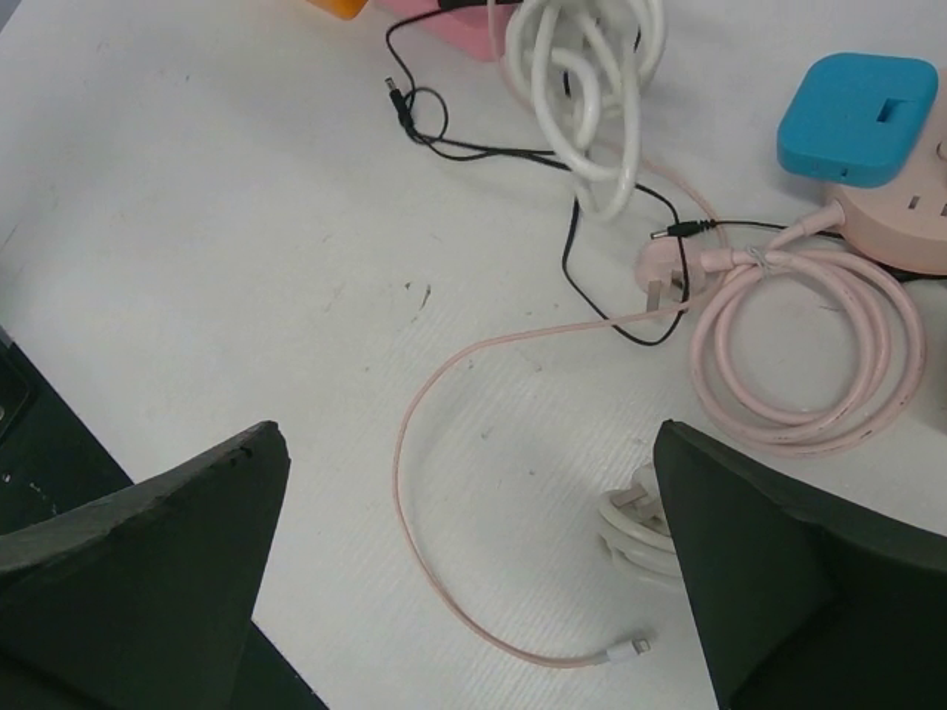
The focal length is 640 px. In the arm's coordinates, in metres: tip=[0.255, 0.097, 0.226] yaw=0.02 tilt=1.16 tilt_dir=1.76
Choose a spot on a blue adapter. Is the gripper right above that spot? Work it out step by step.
Blue adapter: at (848, 132)
Spot straight below the gripper: (615, 484)
Gap right in the image ≈ 0.122 m
Gap up in the image ≈ 0.154 m
Image right, in the arm's axes = (cos(yaw), sin(yaw)) = (cos(0.02), sin(0.02)) = (1.000, 0.020)
Image up, in the arm's axes = (-sin(yaw), cos(yaw)) = (-0.020, 1.000)
Move = gap right × image right + gap up × image up = 0.122 × (1.000, 0.020) + 0.154 × (-0.020, 1.000) = (0.119, 0.156) m
New position = tip + move = (0.255, 0.097) + (0.119, 0.156) = (0.374, 0.253) m
Length of the move = √(0.119² + 0.156²) = 0.196 m
Lined up (within 0.02 m)? 0.196 ≥ 0.02, so no
